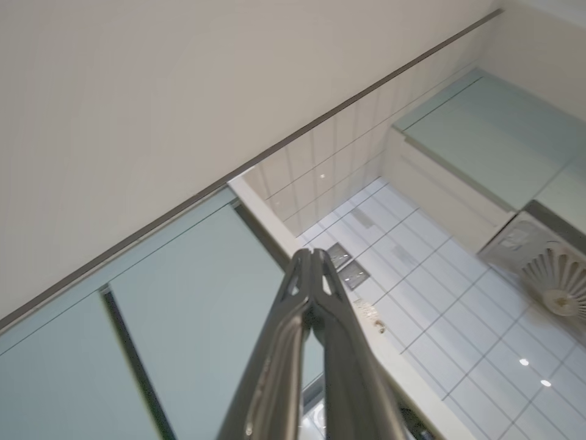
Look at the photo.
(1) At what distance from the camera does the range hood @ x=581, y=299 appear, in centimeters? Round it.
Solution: Close to 86 centimeters.
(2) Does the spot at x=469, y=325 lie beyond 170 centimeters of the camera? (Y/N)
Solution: N
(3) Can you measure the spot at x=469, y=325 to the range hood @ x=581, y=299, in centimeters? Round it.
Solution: About 36 centimeters, straight-line.
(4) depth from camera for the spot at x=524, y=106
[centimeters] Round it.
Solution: Somewhere near 107 centimeters.
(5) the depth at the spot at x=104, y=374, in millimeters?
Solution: Maybe 646 millimeters.
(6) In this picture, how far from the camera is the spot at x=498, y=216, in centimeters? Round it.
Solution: That's 95 centimeters.
